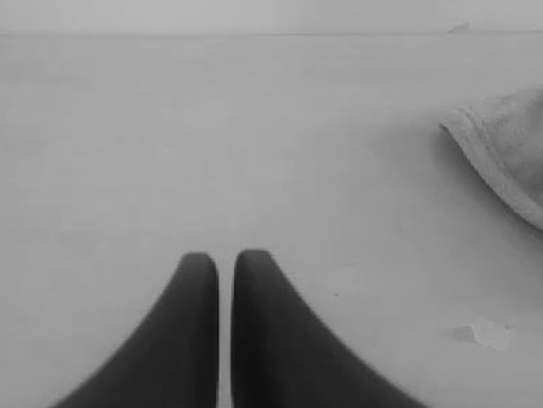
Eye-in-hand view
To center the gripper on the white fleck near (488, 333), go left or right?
right
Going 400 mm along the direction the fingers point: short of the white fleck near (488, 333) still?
no
